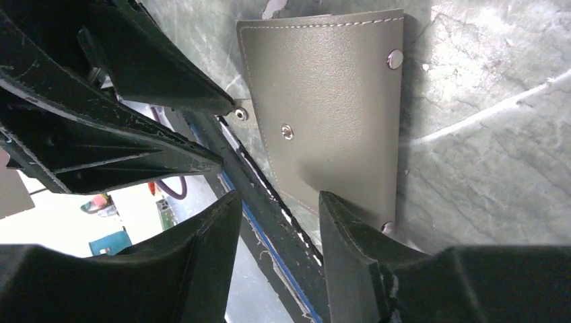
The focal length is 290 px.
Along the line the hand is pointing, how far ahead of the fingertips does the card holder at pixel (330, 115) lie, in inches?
0.4 inches.
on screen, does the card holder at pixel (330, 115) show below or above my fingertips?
Above.
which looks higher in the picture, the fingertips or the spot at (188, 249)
The fingertips.
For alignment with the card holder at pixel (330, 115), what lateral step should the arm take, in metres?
Right by 0.022 metres.
